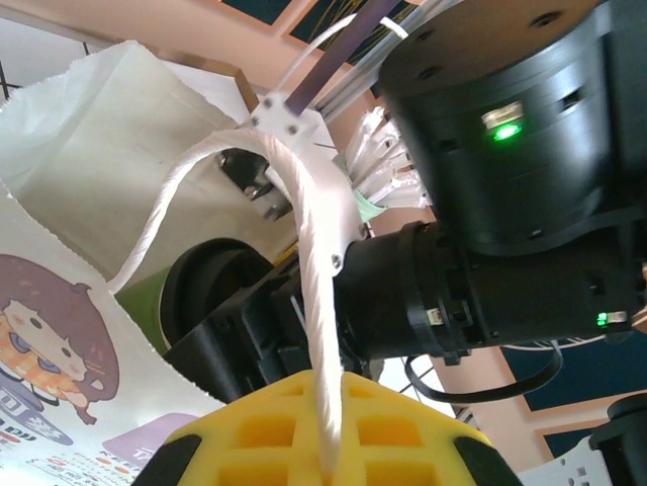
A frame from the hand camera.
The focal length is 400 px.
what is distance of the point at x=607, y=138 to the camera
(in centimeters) Roughly 10.1 cm.
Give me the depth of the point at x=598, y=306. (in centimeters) Roughly 12.8 cm.
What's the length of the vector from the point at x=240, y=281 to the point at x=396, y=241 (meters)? Roughly 0.092 m.
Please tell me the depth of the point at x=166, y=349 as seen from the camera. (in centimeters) Roughly 19.6 cm.
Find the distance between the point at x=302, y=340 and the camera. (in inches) Roughly 6.0 in.
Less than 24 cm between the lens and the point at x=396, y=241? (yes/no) Yes.
